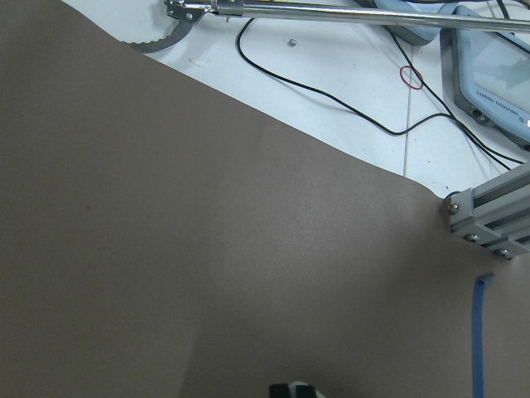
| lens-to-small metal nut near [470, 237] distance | 30.4 centimetres |
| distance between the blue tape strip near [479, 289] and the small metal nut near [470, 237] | 4.1 centimetres |
